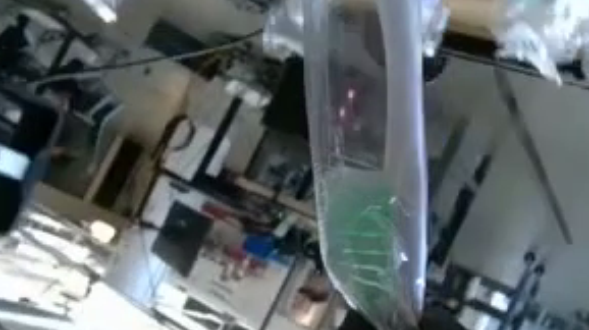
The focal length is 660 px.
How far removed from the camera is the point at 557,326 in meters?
3.248

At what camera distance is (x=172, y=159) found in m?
4.746

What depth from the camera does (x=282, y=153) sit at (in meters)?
4.139

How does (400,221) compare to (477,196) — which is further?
(477,196)

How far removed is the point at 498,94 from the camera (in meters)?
3.111

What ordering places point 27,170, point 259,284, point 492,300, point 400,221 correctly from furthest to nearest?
point 259,284 > point 492,300 > point 27,170 > point 400,221

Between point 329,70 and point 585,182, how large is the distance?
3.630 meters

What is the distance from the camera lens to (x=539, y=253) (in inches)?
132.69

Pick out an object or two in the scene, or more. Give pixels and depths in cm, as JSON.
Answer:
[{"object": "wrapped toothbrush", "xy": [376, 159], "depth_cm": 9.5}]

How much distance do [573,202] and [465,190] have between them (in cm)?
66.1

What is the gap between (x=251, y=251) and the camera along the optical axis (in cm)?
419.6

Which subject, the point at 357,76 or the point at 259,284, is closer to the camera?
the point at 357,76

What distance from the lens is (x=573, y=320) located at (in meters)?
3.192

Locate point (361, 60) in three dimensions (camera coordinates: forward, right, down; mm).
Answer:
(101, 10, -16)

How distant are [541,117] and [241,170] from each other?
1973mm

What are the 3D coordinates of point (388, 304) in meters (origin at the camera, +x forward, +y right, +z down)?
(0.089, 0.013, 0.019)

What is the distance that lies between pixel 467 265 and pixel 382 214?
3.707m

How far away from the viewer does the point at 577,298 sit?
320.3 cm
